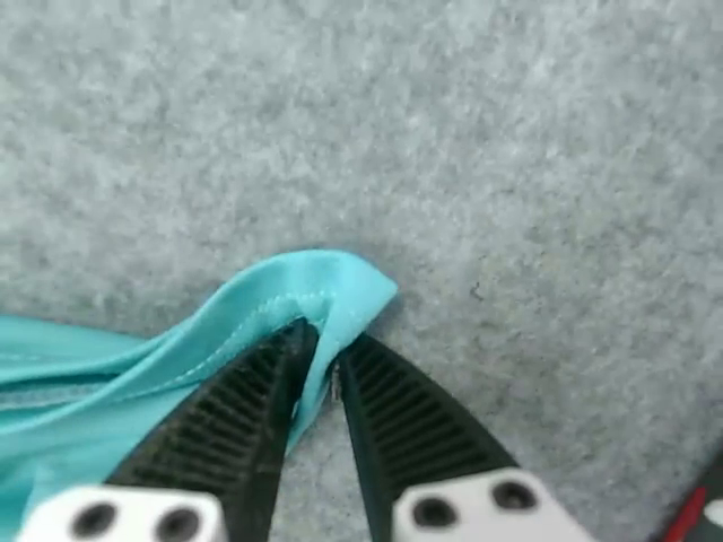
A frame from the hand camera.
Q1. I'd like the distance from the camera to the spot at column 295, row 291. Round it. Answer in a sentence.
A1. It's 0.12 m away.

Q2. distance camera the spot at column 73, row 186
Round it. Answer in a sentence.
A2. Its depth is about 0.11 m.

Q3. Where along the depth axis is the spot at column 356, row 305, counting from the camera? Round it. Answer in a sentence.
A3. The camera is 0.11 m from the spot at column 356, row 305.

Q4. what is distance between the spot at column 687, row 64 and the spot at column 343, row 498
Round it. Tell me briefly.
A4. Roughly 0.13 m.

